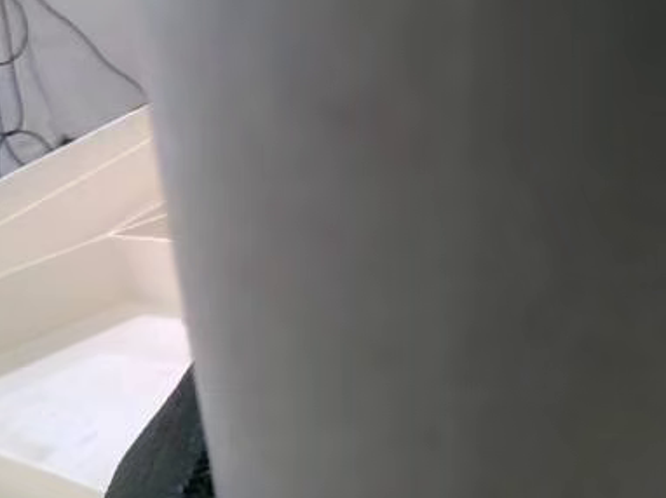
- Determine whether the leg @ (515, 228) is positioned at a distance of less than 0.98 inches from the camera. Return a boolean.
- false
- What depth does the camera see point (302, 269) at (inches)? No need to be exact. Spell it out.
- two inches
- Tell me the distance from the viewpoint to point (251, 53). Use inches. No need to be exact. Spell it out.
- two inches
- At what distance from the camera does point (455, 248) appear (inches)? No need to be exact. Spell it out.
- two inches
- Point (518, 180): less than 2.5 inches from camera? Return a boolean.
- true
